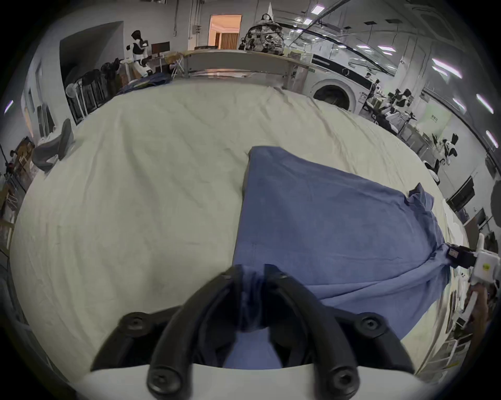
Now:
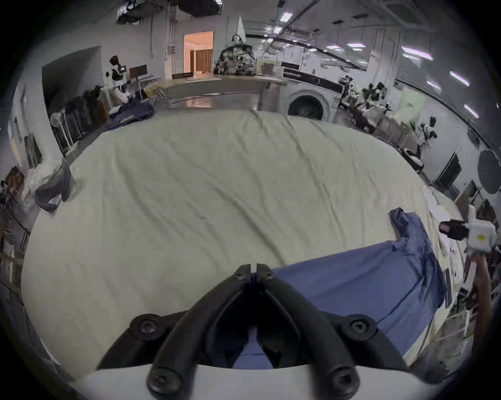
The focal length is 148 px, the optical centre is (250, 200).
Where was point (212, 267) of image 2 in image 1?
[205, 248]
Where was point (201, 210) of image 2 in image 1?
[204, 171]
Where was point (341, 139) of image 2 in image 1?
[369, 131]
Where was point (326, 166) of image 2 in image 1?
[356, 151]
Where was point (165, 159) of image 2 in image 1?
[173, 117]
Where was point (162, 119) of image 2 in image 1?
[179, 84]
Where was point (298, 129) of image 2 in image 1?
[325, 111]
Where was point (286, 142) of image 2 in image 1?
[313, 120]
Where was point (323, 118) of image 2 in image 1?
[349, 110]
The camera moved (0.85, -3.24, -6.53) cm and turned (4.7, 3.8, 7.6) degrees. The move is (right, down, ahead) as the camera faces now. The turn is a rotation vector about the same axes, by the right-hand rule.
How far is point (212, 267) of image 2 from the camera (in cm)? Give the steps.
Match in image 1: (205, 248)
Lens distortion: too large to triangulate
Depth by eye: about 20.0 cm
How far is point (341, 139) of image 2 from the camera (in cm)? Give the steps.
Match in image 1: (369, 131)
Lens distortion: too large to triangulate
Depth by eye: about 58.7 cm
